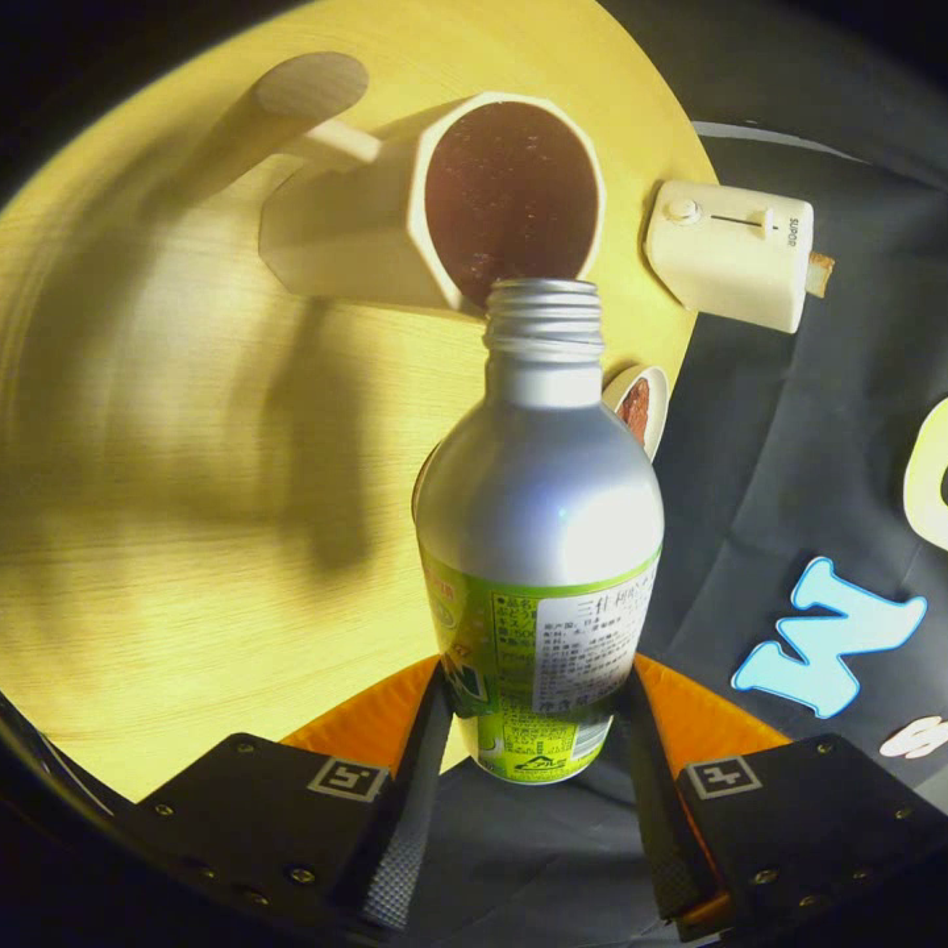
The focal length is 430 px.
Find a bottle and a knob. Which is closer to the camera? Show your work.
Bottle: pixel (539, 527), depth ≈ 8.1 cm
Knob: pixel (682, 211), depth ≈ 32.1 cm
Depths: 8.1 < 32.1
Closer to the camera: bottle
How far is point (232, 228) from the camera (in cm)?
12.3
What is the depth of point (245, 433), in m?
0.179
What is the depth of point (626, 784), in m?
0.737
